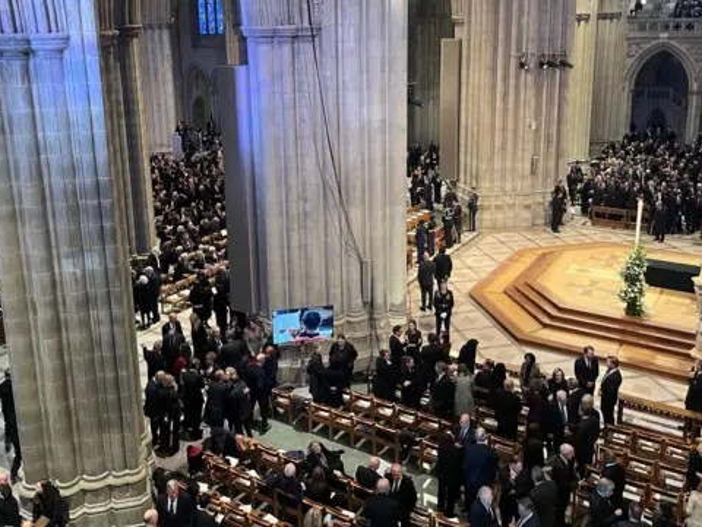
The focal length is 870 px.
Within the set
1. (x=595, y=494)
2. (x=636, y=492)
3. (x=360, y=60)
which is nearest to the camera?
(x=595, y=494)

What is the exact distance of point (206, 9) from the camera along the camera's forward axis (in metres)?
40.8

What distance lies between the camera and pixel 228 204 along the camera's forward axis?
15073 millimetres

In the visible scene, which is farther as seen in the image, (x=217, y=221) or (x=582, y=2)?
(x=582, y=2)

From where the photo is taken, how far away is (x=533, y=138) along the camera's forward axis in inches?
952

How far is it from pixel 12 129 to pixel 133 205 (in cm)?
1138

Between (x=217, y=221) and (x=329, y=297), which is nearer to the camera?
(x=329, y=297)

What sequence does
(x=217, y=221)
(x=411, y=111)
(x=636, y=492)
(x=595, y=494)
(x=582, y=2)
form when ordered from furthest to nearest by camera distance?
(x=411, y=111)
(x=582, y=2)
(x=217, y=221)
(x=636, y=492)
(x=595, y=494)

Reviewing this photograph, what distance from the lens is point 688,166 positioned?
27.4 meters

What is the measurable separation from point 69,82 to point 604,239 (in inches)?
684

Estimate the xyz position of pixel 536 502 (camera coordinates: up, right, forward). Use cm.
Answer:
(-259, 200, 943)

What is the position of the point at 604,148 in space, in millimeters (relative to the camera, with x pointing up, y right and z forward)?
(4383, 9684, 33318)

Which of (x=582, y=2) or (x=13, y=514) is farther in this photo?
(x=582, y=2)

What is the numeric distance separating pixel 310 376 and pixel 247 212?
3116 millimetres

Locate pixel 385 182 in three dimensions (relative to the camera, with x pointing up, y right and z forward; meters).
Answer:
(1.41, 0.60, 15.16)

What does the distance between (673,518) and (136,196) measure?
14330mm

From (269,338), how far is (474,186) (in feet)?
38.5

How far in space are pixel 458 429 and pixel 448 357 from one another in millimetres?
2830

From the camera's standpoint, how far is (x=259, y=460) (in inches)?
459

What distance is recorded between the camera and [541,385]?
38.9ft

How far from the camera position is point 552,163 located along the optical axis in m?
24.7

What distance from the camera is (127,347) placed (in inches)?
405

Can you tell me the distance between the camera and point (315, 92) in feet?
47.0
